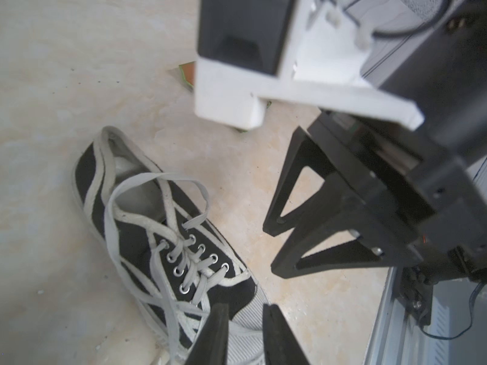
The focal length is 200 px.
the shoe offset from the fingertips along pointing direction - 56 mm
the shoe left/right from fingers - 45 mm to the left
